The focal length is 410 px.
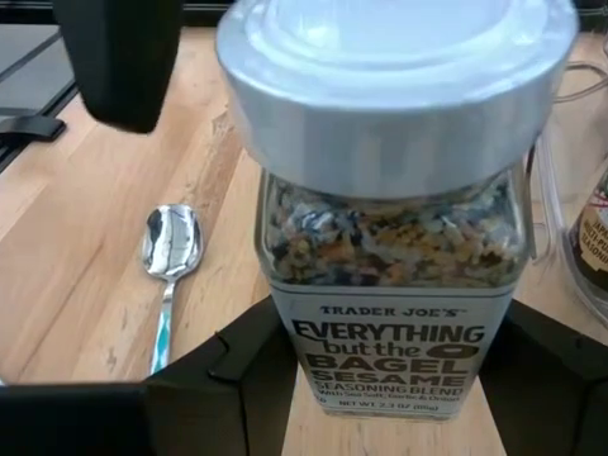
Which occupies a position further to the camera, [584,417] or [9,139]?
[9,139]

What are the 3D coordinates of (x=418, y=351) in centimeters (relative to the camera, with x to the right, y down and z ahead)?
(2.1, 2.3, 7.4)

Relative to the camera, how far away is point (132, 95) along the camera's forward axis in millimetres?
65

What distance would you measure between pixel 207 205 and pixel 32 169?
0.153 metres

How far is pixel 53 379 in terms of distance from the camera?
8.69 inches

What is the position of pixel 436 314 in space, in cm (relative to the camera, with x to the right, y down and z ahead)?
(2.2, 1.4, 6.5)

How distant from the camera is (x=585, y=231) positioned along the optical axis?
0.199m

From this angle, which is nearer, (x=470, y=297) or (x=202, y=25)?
(x=470, y=297)

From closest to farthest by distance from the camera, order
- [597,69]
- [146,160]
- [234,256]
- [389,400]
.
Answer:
[389,400], [234,256], [146,160], [597,69]

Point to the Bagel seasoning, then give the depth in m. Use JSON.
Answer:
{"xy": [376, 253], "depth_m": 0.058}

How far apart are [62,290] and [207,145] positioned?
6.12 inches

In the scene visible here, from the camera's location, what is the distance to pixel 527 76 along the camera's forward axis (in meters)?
0.041

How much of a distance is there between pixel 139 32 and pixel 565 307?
24.7 centimetres

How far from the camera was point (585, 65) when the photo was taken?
0.406 meters

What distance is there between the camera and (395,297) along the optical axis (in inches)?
2.48

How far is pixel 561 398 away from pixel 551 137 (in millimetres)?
334

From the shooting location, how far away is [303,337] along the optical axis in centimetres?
7.8

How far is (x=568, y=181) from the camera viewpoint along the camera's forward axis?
0.290 meters
